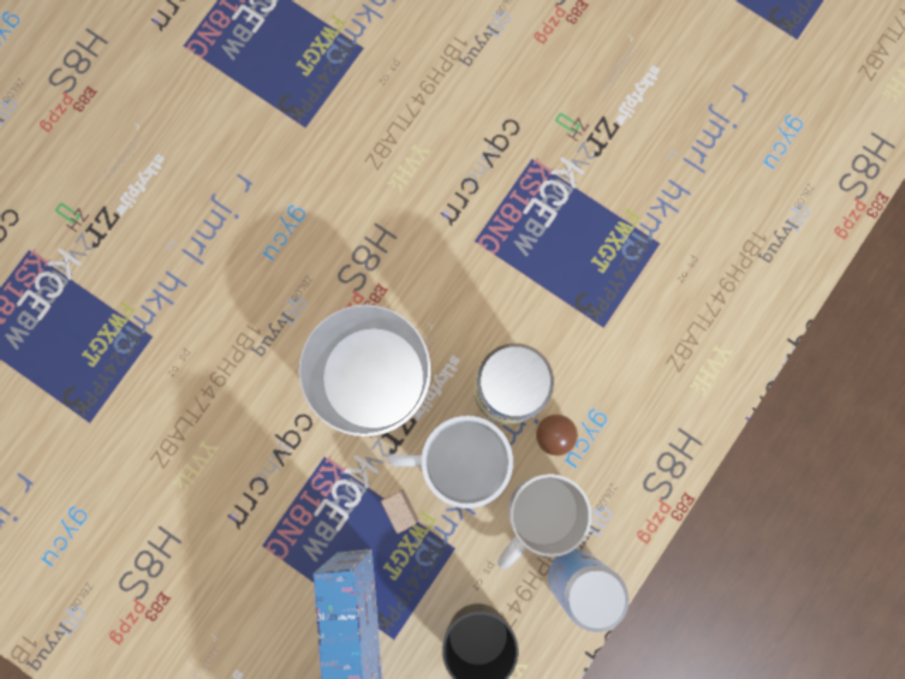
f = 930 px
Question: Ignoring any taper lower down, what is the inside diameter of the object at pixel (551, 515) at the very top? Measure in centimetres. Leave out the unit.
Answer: 6.7

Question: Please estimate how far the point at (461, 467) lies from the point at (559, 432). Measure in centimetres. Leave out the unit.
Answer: 10.2

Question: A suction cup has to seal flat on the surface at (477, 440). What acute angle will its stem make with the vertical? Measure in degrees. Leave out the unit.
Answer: 0

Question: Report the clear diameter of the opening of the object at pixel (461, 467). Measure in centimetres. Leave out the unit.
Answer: 7.3

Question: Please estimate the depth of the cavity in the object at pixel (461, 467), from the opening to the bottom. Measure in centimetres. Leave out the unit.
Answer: 7.4

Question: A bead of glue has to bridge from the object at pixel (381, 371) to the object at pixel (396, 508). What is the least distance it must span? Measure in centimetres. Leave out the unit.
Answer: 5.4

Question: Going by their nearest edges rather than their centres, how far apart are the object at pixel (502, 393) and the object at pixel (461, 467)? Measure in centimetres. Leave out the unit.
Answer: 0.6

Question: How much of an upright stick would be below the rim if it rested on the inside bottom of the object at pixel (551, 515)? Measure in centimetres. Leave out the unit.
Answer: 7.0

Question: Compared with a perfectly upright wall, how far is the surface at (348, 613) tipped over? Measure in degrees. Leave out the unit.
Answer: 90

